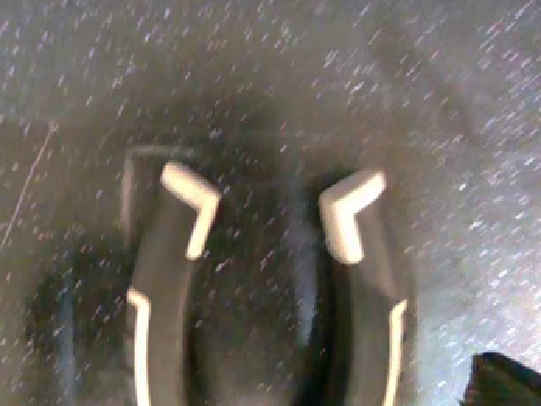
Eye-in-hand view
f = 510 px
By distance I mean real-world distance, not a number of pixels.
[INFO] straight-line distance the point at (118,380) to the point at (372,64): 92 mm.
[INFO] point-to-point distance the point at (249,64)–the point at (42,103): 46 mm.
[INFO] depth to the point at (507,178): 122 mm.
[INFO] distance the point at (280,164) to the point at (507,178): 53 mm.
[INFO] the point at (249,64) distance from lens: 110 mm.
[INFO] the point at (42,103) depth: 105 mm.
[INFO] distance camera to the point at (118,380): 113 mm.
